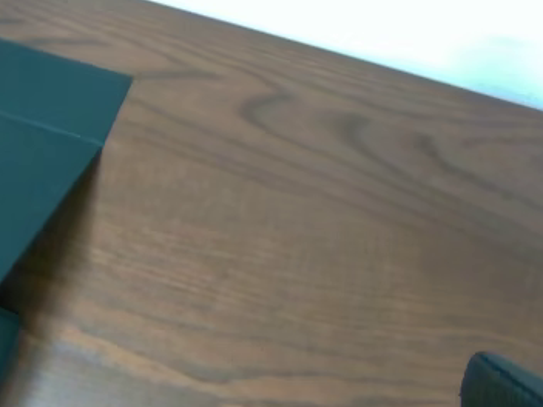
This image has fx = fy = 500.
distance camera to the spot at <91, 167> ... 17.2 inches
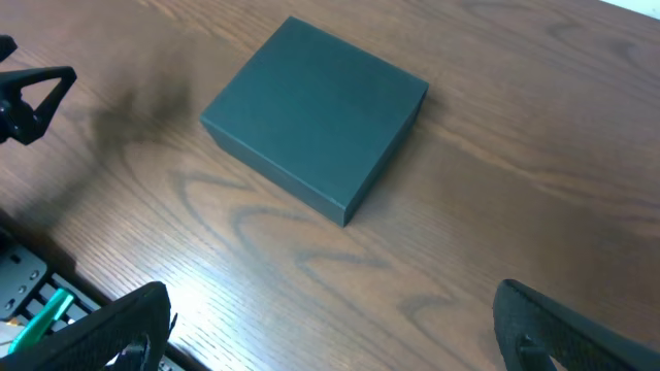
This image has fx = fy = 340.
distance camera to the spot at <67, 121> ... 19.1 inches
